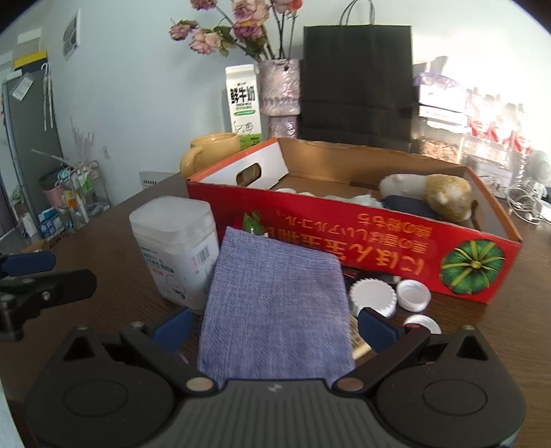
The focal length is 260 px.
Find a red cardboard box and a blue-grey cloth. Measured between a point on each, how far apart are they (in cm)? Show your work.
Red cardboard box: pixel (464, 262), depth ≈ 16.8 cm
Blue-grey cloth: pixel (276, 321), depth ≈ 15.6 cm
Offset in the image plane ≈ 15.7 cm
Depth offset = 16.8 − 15.6 = 1.2 cm
Total distance = √(offset in the image plane² + depth offset²) = √(15.7² + 1.2²) = 15.7 cm
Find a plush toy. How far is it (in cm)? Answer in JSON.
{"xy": [448, 195], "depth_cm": 23.4}
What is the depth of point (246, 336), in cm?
14.7
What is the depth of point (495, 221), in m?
0.184
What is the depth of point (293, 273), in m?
0.189
